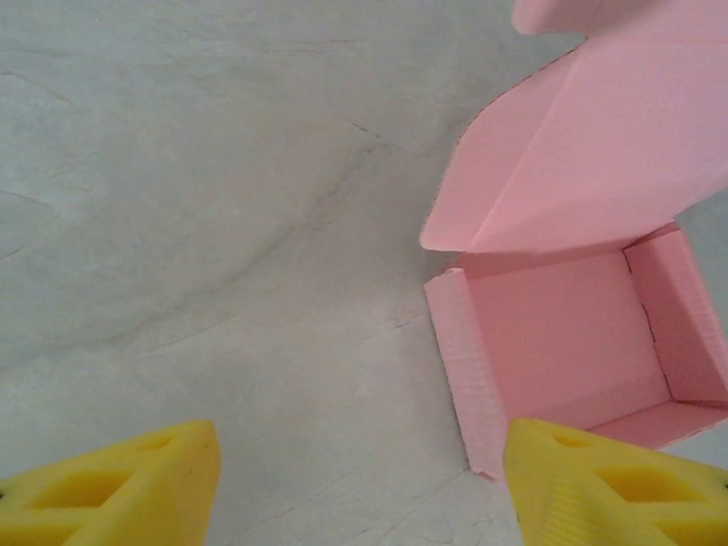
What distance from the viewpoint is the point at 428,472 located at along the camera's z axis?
8.72 inches

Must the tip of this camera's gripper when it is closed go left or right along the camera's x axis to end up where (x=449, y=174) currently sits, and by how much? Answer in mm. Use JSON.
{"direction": "right", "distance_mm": 31}

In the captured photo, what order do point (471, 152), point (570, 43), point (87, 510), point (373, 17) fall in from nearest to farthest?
point (87, 510)
point (471, 152)
point (373, 17)
point (570, 43)

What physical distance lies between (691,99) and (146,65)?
24.8 centimetres

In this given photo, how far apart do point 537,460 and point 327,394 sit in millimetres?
148

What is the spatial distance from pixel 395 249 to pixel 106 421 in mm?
159

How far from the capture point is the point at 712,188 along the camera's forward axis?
236mm

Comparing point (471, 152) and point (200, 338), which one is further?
point (200, 338)

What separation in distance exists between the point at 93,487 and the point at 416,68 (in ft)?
0.909

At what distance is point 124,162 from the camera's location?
216 mm

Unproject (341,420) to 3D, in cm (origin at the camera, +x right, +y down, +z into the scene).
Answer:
(-0.8, 7.0, 21.6)

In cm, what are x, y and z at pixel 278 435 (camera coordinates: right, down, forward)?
(-3.7, 7.4, 20.6)

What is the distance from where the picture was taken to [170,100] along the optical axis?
230 millimetres

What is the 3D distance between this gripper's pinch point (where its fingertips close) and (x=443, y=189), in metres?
0.095

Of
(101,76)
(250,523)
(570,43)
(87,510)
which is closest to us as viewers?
(87,510)

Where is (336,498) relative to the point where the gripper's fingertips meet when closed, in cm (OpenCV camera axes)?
(-1.1, 6.9, 11.4)

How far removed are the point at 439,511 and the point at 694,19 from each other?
220mm

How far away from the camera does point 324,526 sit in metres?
0.202

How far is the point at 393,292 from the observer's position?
0.784 ft

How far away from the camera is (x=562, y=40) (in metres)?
0.325

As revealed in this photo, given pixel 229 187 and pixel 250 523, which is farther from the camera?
pixel 229 187

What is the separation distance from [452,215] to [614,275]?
0.172m

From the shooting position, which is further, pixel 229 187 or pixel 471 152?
pixel 229 187

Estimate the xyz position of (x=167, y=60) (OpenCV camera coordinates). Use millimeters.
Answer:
(-100, -113, 235)

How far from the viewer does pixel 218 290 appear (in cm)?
21.4

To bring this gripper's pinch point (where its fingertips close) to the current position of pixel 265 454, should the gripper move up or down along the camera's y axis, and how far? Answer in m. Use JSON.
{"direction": "down", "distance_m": 0.047}

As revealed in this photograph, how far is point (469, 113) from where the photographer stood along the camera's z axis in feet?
0.929
